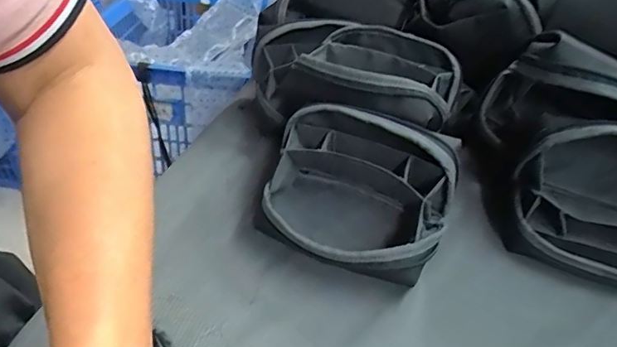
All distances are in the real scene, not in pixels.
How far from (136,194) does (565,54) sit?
0.386 meters

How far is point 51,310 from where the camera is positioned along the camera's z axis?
213 mm

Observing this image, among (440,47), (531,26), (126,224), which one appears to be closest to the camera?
(126,224)

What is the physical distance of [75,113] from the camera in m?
0.238

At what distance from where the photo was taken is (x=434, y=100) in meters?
0.475

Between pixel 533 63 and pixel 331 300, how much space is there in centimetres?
29.6

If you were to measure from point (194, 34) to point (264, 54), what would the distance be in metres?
2.167

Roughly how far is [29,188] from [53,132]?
0.103 ft

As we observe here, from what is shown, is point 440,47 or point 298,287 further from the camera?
point 440,47

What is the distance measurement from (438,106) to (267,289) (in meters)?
0.241

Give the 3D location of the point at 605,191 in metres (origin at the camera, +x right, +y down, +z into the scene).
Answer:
(0.281, 0.017, 0.452)

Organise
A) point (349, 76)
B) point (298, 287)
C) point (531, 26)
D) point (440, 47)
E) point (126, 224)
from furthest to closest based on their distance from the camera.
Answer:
1. point (531, 26)
2. point (440, 47)
3. point (349, 76)
4. point (298, 287)
5. point (126, 224)

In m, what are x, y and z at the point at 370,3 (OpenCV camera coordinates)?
(0.099, -0.273, 0.772)

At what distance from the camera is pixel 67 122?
0.237 m

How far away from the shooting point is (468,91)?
0.602m

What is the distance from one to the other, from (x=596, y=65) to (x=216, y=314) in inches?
15.37

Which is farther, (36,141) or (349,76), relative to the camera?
(349,76)

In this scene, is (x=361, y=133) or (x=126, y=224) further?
(x=361, y=133)

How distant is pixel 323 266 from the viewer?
1.424ft

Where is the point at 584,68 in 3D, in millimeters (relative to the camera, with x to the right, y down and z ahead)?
(243, -93, 423)

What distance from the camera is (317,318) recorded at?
0.402m

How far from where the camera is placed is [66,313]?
20.7 cm

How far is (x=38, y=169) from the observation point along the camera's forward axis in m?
0.238
